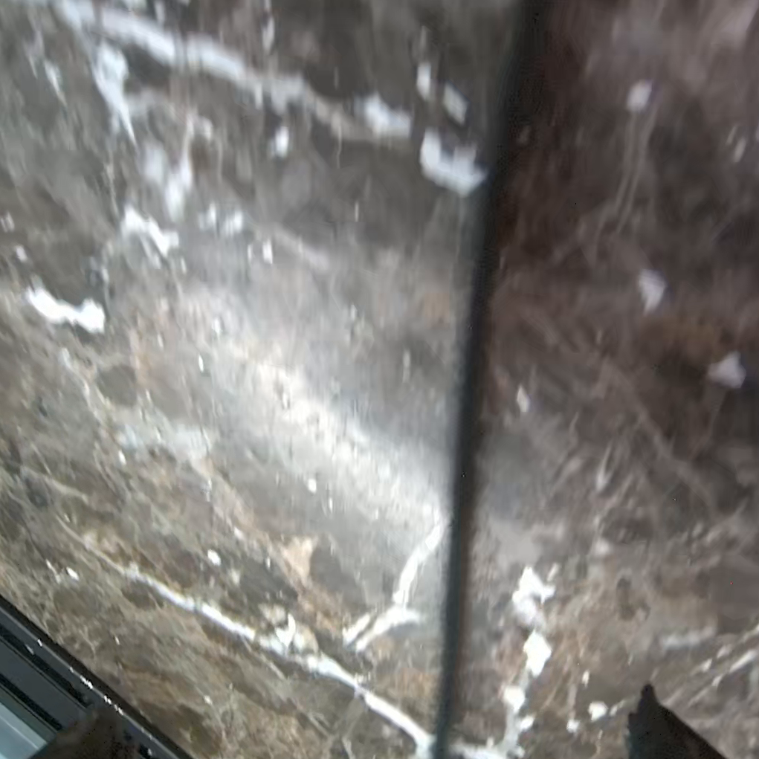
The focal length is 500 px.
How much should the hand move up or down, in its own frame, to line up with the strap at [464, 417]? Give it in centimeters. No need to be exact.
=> up: 3 centimeters
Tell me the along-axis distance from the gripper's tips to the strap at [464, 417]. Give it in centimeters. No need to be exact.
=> 7 centimeters
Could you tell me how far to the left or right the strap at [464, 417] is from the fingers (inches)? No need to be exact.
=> right: 1 inch
